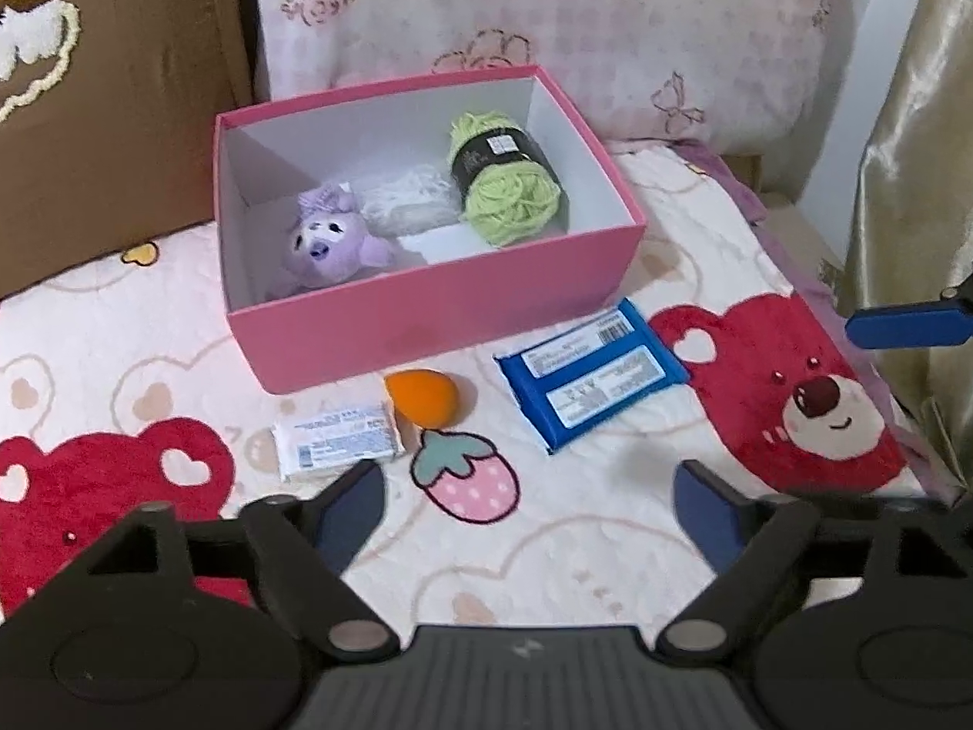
how wide would u say the blue wipes pack at (x=576, y=379) is
(Unit: cm) No need to be exact.
Answer:
For the blue wipes pack at (x=576, y=379), the width is 7cm.
what is distance of the green yarn skein at (x=511, y=202) to the camera
(Unit: cm) No need to be exact.
Answer:
The green yarn skein at (x=511, y=202) lies at roughly 44cm from the camera.
